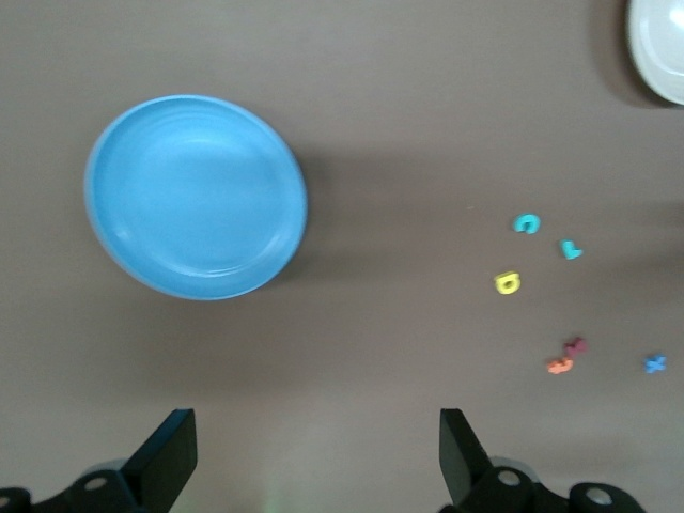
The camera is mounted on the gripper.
- Report the depth value at the spot at (385,89). I need it in metres. Tell me briefly.
- It's 0.393 meters away.
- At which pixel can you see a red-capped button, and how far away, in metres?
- There isn't a red-capped button in this view.
- Locate a blue plate with one point.
- (196,198)
